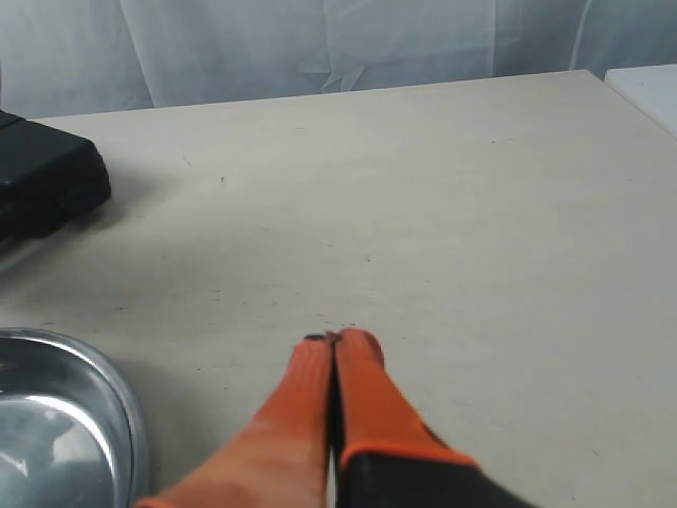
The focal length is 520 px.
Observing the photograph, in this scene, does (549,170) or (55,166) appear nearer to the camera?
(55,166)

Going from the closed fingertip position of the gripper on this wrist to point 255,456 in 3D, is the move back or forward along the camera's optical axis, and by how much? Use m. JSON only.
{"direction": "back", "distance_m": 0.050}

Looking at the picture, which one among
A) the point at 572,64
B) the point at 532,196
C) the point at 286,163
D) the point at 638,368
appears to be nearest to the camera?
the point at 638,368

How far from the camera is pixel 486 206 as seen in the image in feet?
1.476

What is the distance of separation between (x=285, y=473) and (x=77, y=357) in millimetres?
277

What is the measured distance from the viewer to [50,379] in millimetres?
312

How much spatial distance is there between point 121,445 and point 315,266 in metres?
0.177

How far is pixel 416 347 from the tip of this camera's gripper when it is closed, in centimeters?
22.5

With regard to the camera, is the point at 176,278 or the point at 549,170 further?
the point at 549,170

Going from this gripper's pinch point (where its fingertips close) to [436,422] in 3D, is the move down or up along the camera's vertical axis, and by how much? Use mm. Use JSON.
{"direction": "down", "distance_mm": 74}

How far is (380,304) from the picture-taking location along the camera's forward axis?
0.366 m

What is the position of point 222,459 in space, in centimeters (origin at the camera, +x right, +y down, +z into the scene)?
(-1.5, 3.0, 6.9)

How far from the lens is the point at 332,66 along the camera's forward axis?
2.351ft

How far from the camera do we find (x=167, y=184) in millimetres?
505

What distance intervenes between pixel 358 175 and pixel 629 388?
0.287 meters

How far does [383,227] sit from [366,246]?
0.028 meters

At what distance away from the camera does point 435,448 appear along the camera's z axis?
0.072 m

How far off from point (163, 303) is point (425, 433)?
333 mm

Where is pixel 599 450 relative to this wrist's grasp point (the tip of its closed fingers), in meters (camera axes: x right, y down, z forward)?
(0.138, 0.082, 0.156)

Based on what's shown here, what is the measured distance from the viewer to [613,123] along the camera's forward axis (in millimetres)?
554

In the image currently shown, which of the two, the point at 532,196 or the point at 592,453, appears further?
the point at 532,196

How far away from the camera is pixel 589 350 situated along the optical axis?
1.071ft

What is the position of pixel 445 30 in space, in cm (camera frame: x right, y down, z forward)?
(14.5, -26.9, 69.8)

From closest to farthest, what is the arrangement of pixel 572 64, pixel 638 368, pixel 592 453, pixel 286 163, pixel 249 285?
1. pixel 592 453
2. pixel 638 368
3. pixel 249 285
4. pixel 286 163
5. pixel 572 64

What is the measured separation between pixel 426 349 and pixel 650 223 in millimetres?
227

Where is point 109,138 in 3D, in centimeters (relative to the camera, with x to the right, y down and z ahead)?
(-25.6, -10.6, 59.1)

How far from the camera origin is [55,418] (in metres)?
0.308
